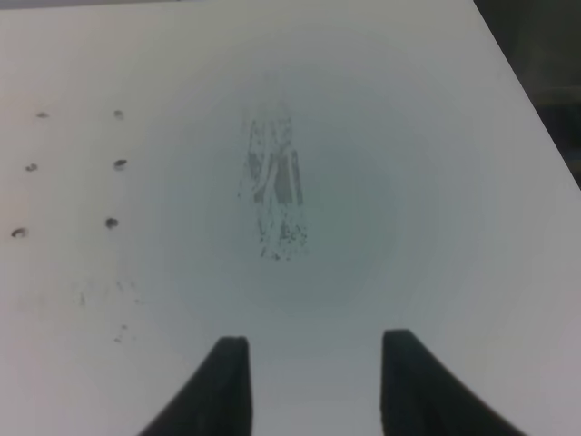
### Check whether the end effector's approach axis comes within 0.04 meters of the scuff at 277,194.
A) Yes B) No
B)

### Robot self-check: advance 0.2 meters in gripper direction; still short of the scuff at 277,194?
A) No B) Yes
B)

